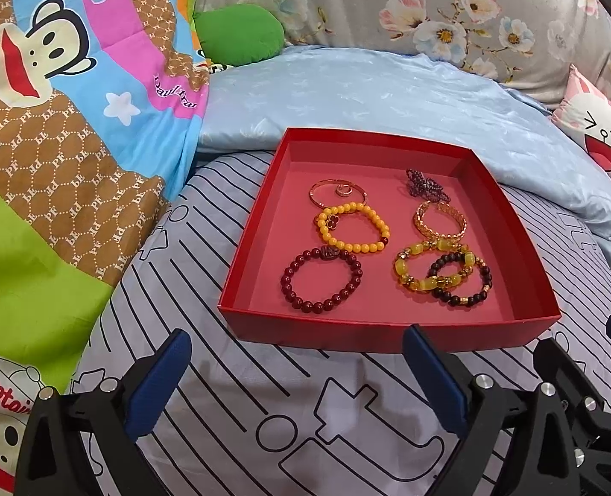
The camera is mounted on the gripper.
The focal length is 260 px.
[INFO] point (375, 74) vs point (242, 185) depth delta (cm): 26.5
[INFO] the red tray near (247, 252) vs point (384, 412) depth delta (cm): 4.6
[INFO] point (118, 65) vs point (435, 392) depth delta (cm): 18.4
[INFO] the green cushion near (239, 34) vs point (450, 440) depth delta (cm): 50.5
